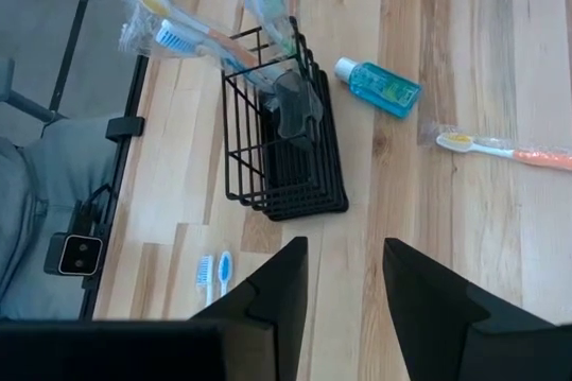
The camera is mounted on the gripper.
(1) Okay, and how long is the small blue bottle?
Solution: roughly 9 centimetres
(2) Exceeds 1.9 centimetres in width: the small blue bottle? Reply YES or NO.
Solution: YES
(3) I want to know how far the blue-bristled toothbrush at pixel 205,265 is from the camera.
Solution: roughly 36 centimetres
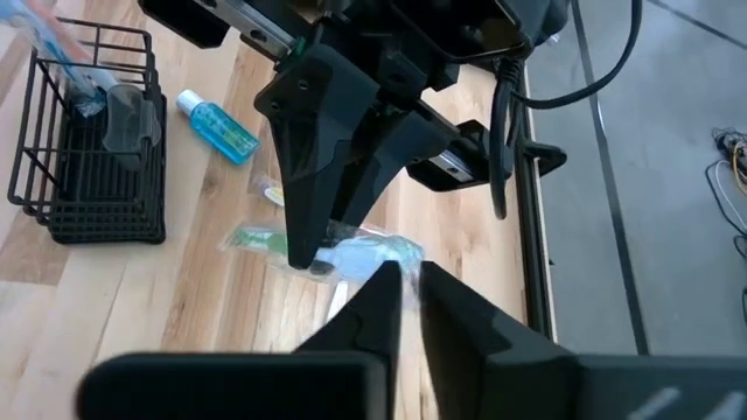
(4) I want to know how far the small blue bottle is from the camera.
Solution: roughly 39 centimetres
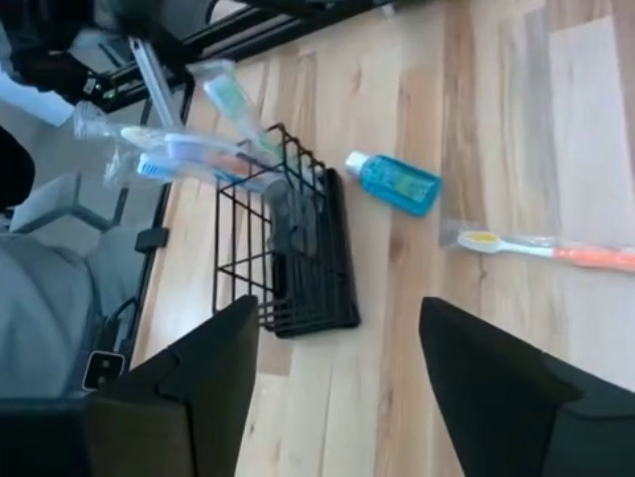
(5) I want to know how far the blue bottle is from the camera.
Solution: roughly 36 centimetres
